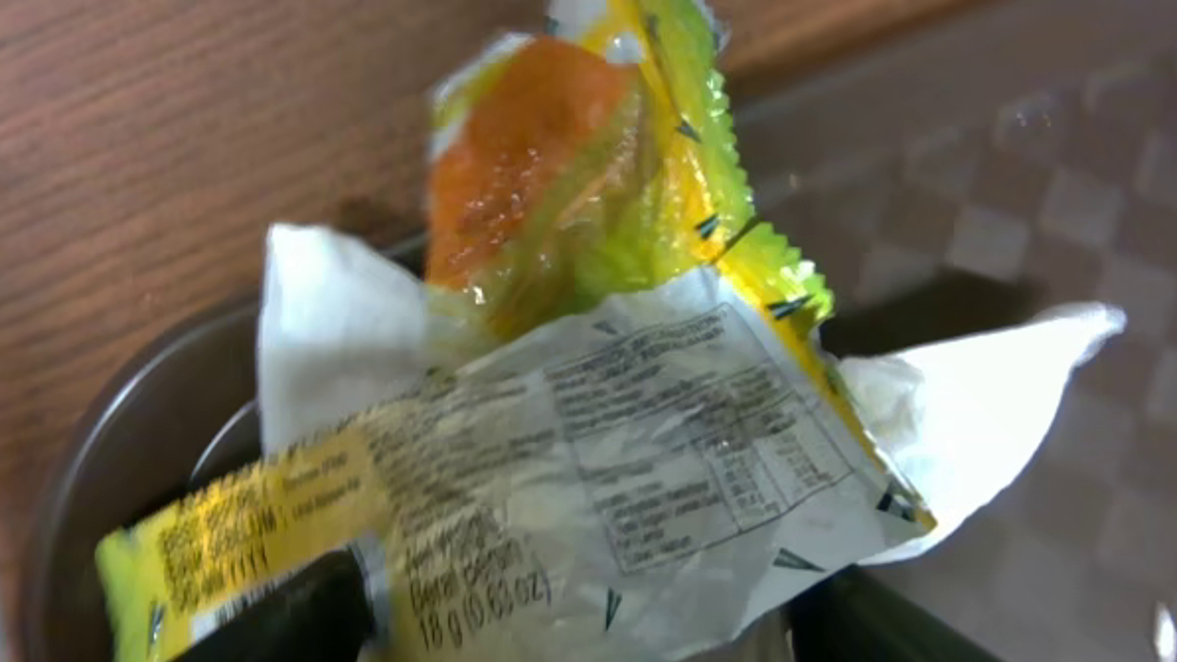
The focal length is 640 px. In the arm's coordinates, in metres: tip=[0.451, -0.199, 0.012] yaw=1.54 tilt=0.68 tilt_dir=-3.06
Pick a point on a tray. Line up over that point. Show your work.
Tray: pixel (1049, 198)
Spot straight below the gripper: (573, 583)
Gap right in the picture ~ 0.084 m
Gap up in the picture ~ 0.066 m
Picture right, in the arm's axes = (cos(yaw), sin(yaw)) = (cos(1.54), sin(1.54)) = (0.031, 1.000)
Picture up, in the arm's axes = (-sin(yaw), cos(yaw)) = (-1.000, 0.031)
Move = gap right * picture right + gap up * picture up = 0.084 * (0.031, 1.000) + 0.066 * (-1.000, 0.031) = (-0.063, 0.086) m
New position = tip + move = (0.451, -0.199) + (-0.063, 0.086) = (0.388, -0.113) m
Distance to move = sqrt((-0.063)**2 + 0.086**2) = 0.107 m
Already lined up (within 0.02 m)? 0.107 >= 0.02, so no
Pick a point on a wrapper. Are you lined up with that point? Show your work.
Wrapper: pixel (595, 455)
Spot straight below the gripper: (573, 583)
Gap right in the picture ~ 0.004 m
Gap up in the picture ~ 0.018 m
Picture right, in the arm's axes = (cos(yaw), sin(yaw)) = (cos(1.54), sin(1.54)) = (0.031, 1.000)
Picture up, in the arm's axes = (-sin(yaw), cos(yaw)) = (-1.000, 0.031)
Move = gap right * picture right + gap up * picture up = 0.004 * (0.031, 1.000) + 0.018 * (-1.000, 0.031) = (-0.018, 0.005) m
New position = tip + move = (0.451, -0.199) + (-0.018, 0.005) = (0.433, -0.194) m
Distance to move = sqrt((-0.018)**2 + 0.005**2) = 0.019 m
Lined up (within 0.02 m)? 0.019 < 0.02, so yes
